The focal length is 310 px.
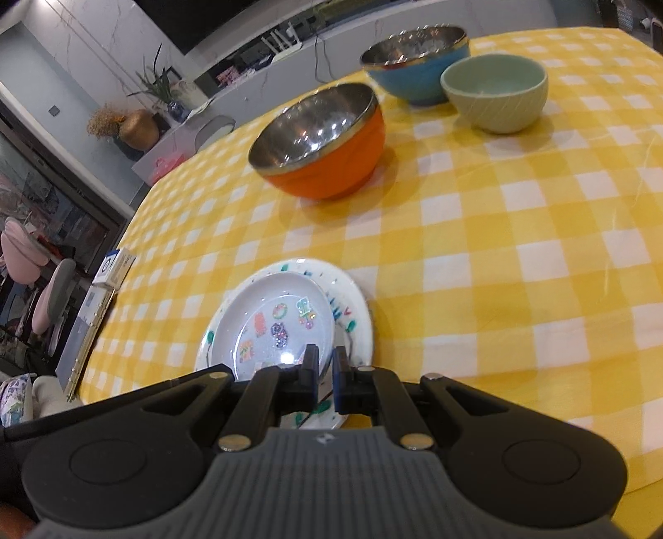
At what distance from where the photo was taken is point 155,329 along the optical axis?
31.9cm

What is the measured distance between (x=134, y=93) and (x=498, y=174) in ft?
8.14

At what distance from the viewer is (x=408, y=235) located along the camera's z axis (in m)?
0.21

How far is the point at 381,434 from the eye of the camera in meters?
0.06

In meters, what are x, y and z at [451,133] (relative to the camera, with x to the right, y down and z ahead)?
(0.115, -0.135, 0.248)

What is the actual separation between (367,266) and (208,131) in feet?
4.66

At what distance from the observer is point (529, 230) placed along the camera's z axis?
16.6 centimetres

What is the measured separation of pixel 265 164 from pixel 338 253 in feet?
0.35

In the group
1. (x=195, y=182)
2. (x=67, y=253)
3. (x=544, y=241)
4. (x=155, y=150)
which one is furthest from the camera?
(x=155, y=150)

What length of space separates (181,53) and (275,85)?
749mm

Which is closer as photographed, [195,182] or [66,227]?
[195,182]

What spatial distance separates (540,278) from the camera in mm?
148

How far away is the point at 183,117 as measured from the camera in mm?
1732

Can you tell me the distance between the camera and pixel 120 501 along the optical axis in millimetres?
32

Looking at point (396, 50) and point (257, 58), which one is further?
point (257, 58)

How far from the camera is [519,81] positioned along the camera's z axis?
7.82 inches

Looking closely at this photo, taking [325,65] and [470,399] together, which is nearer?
[470,399]

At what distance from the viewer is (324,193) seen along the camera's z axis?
0.25 m

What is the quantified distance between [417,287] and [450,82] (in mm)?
189

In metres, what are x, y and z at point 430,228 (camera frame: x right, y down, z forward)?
(0.072, -0.035, 0.207)

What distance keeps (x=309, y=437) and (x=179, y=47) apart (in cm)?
213.5

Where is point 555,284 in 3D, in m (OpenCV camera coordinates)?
(0.130, 0.003, 0.141)

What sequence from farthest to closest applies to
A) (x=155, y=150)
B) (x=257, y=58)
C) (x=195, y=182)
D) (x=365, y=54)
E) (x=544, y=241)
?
(x=155, y=150)
(x=257, y=58)
(x=195, y=182)
(x=365, y=54)
(x=544, y=241)
